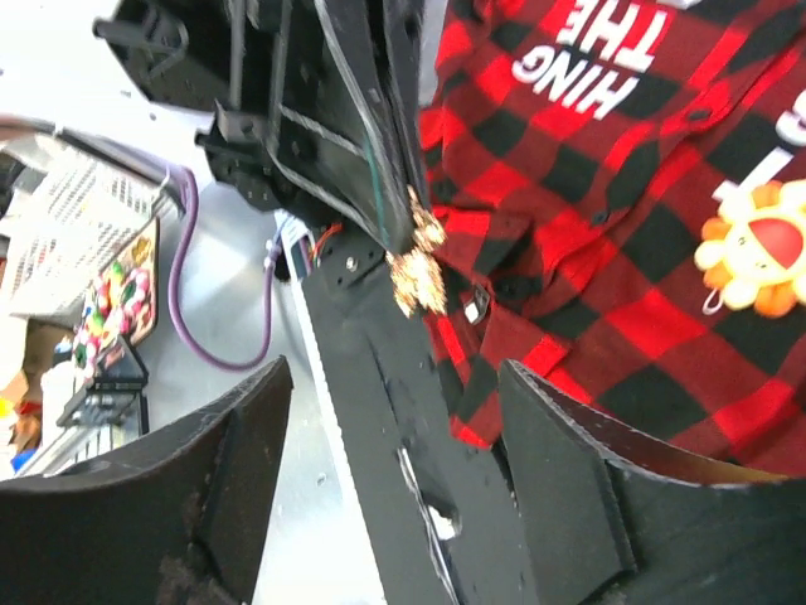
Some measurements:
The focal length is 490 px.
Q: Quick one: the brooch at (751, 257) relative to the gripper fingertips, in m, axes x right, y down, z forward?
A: (0.182, -0.044, 0.101)
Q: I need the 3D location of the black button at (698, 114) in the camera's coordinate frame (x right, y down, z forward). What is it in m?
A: (0.184, -0.117, 0.301)
